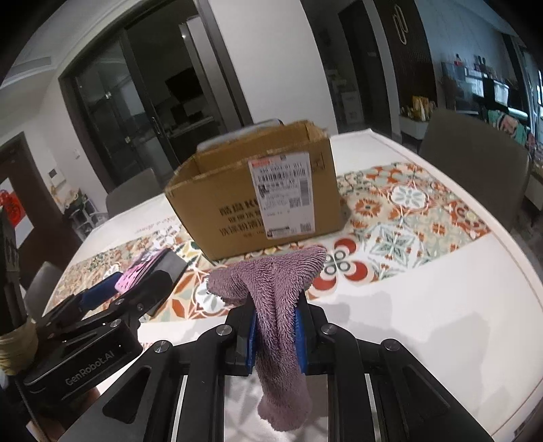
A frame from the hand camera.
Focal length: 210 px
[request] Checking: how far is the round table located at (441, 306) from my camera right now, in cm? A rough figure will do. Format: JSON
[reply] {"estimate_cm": 18}
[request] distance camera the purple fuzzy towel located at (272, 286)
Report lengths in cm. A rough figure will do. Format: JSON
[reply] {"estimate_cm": 11}
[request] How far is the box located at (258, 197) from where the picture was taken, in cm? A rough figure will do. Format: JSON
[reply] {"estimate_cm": 27}
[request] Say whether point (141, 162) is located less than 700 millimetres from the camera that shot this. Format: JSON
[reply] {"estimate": false}
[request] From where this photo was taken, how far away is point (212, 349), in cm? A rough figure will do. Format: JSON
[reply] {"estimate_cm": 7}
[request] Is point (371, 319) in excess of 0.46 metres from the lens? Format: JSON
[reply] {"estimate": false}
